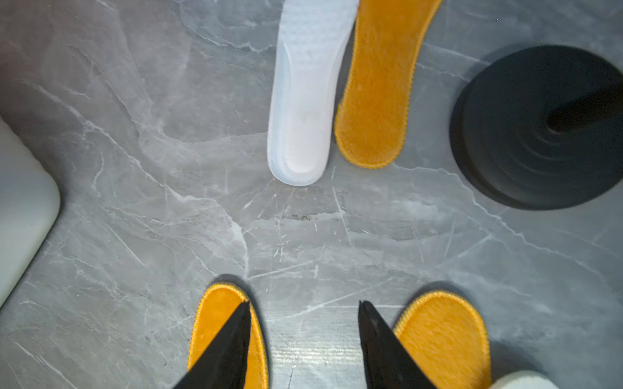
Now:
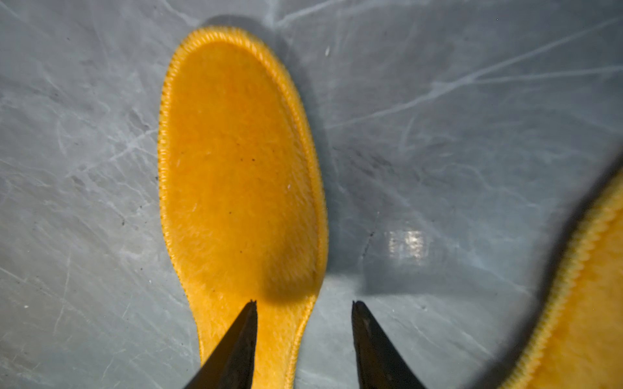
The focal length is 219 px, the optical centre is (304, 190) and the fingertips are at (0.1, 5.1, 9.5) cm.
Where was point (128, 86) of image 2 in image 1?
[184, 296]
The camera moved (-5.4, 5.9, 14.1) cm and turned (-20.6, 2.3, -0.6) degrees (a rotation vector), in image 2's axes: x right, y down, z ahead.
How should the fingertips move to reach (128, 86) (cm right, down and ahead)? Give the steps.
Same point in image 1: (184, 296)
Lens distortion: small, but non-square pixels can throw off triangulation
Depth ≈ 9.8 cm
Right of the camera ≈ -7.9 cm
Down from the camera ≈ -4.3 cm
Offset = (right, down, depth) - fingertips = (-7.9, -4.3, 9.8) - (0.1, 5.1, 9.5) = (-8.0, -9.4, 0.3) cm
Between the fingers? no
